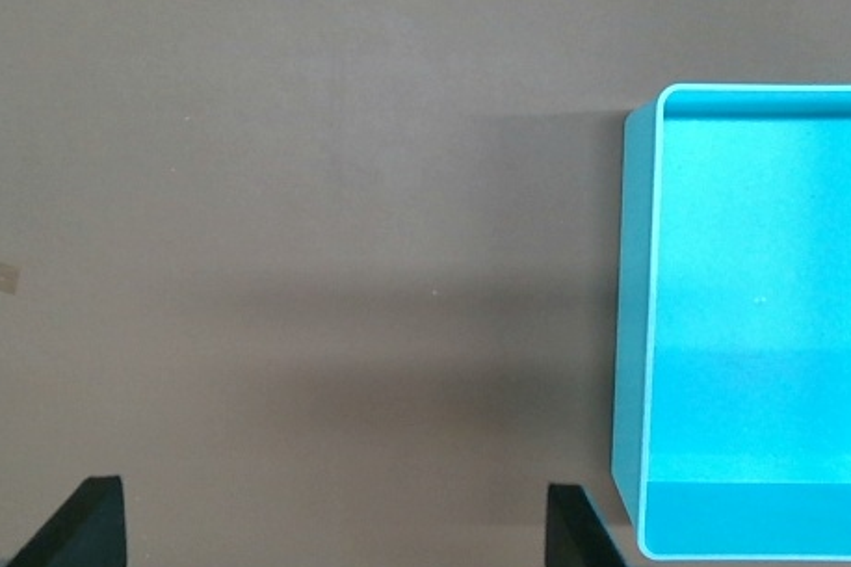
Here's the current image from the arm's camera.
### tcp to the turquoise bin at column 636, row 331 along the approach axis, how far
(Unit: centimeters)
33.8 centimeters more.

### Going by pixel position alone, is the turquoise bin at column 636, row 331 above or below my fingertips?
In the image, the turquoise bin at column 636, row 331 is above the fingertips.

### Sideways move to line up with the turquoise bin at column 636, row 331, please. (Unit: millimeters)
Should be 188 millimeters to the right.

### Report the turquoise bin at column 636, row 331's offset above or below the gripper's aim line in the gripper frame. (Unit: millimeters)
Move the gripper 45 millimeters down.

